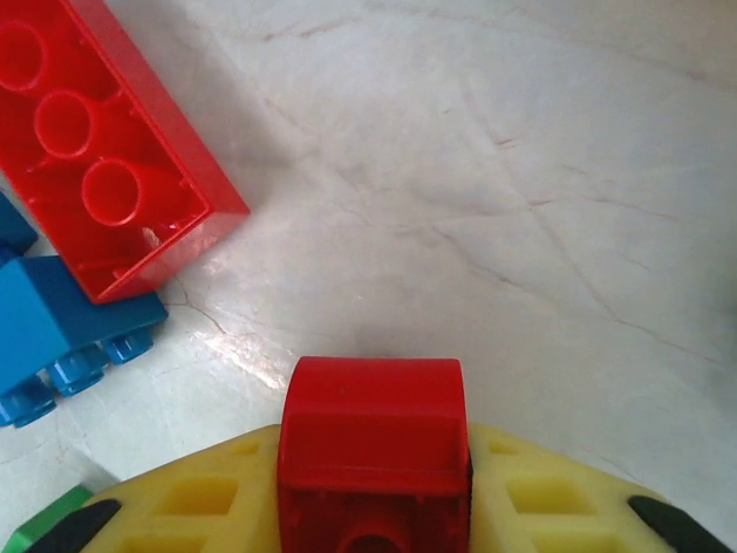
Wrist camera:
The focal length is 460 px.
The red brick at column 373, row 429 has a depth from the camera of 0.08 m.
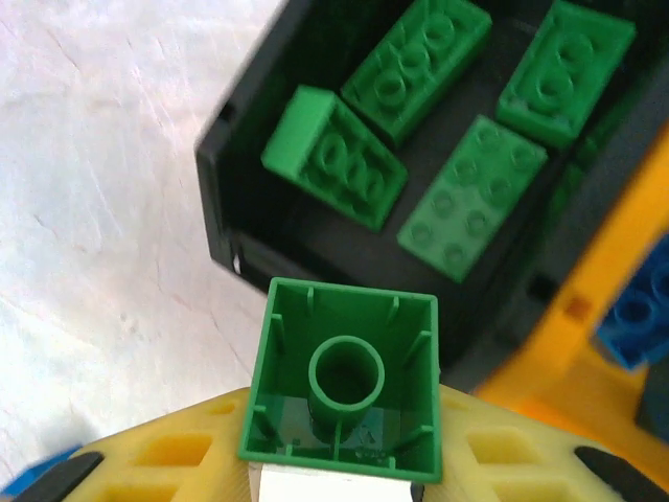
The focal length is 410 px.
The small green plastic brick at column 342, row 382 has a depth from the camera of 0.10 m.
